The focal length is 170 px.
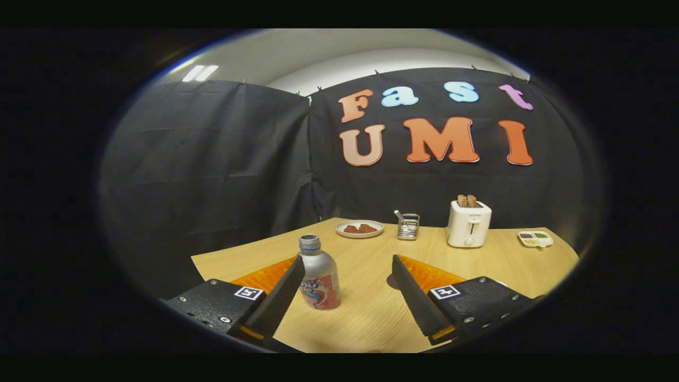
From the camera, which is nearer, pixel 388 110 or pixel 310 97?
pixel 388 110

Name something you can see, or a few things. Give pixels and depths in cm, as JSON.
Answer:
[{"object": "uncapped bottle", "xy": [319, 276], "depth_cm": 23.7}, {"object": "table", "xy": [371, 319], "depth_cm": 23.3}]

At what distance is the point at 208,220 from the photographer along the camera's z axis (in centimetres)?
84.4

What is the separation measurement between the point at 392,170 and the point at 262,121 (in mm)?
1022

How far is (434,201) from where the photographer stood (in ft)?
2.806

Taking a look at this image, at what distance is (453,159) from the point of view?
2.467 ft

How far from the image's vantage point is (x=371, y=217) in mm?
1147

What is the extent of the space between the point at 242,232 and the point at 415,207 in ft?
3.725

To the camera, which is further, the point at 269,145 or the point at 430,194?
the point at 269,145

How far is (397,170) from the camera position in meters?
0.981

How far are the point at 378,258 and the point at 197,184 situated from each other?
108.6cm

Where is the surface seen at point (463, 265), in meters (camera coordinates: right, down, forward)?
(0.328, 0.211, 0.357)

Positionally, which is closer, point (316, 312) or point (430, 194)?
point (316, 312)

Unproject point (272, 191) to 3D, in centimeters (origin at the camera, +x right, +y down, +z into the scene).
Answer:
(-52.6, -6.0, 122.2)

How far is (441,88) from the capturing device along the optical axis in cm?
69.2

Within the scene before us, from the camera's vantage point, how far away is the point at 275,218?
1.253 meters

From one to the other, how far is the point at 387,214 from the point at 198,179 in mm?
1227

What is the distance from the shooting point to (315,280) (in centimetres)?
23.7
